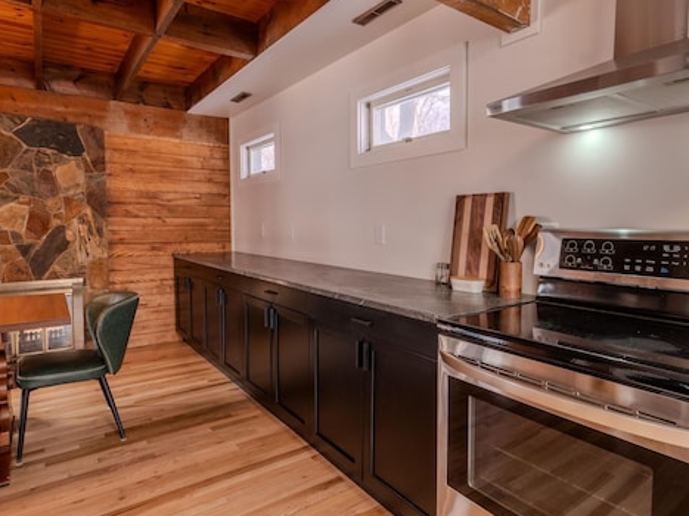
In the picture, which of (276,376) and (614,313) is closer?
(614,313)

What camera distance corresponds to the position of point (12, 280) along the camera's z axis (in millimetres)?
3965

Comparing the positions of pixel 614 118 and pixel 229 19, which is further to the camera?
pixel 229 19

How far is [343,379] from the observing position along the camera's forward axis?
2143 mm

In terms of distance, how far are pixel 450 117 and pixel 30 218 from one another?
370 centimetres

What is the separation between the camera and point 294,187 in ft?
12.5

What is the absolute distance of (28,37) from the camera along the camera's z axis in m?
3.47

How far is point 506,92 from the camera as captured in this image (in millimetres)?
2017

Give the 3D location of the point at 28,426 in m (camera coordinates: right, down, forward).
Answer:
(-1.91, 1.03, 2.89)

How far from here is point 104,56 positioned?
3.86m

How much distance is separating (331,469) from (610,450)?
1.54 metres

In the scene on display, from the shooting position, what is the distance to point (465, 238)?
2.19 meters

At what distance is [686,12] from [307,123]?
2.66 m

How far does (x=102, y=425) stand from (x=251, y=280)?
1.24 m

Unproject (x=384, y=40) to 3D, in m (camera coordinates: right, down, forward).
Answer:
(0.25, -1.34, 2.71)

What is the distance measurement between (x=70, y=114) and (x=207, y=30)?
207 centimetres

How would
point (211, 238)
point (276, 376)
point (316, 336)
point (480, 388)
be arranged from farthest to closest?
1. point (211, 238)
2. point (276, 376)
3. point (316, 336)
4. point (480, 388)

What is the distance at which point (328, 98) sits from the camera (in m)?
3.27

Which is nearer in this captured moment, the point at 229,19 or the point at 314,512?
the point at 314,512

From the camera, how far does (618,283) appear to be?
5.14 feet

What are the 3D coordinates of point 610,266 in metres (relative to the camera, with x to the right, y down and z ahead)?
(0.98, 0.03, 1.60)

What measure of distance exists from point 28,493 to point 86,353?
31.5 inches

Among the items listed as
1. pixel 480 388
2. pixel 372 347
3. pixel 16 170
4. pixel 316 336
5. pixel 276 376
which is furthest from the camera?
pixel 16 170
